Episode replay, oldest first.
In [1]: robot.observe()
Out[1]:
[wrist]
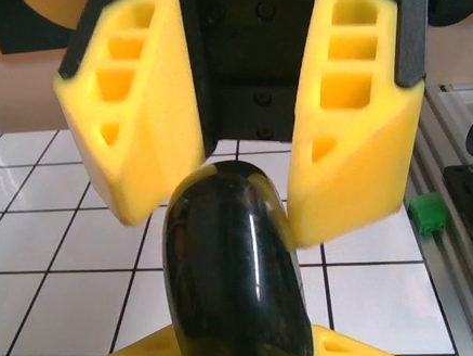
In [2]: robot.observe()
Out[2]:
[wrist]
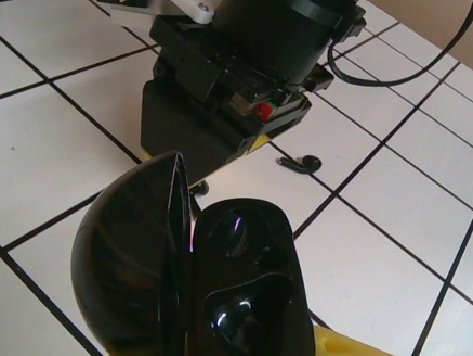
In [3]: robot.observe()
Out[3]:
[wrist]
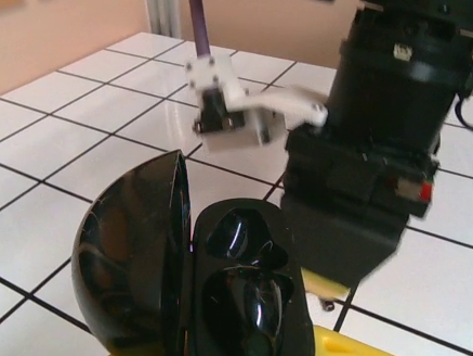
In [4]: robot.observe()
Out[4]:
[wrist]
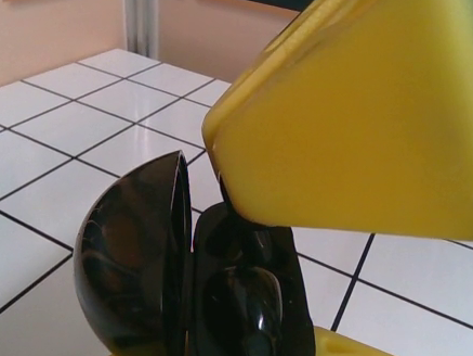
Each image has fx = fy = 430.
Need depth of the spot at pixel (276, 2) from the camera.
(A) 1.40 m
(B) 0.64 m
B
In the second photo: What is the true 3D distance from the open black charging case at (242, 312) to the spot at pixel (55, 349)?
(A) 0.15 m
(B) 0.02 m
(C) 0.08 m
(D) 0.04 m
A
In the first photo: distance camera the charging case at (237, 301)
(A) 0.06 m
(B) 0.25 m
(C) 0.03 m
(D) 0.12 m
A
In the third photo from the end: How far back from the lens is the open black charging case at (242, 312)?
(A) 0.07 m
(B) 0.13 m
A
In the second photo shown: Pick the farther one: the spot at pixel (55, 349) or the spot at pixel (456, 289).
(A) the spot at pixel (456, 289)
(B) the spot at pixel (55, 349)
A
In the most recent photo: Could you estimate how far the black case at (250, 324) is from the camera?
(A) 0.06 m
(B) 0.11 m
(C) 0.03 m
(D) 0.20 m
A
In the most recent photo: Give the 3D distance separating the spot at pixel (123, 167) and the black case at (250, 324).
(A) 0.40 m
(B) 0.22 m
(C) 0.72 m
A
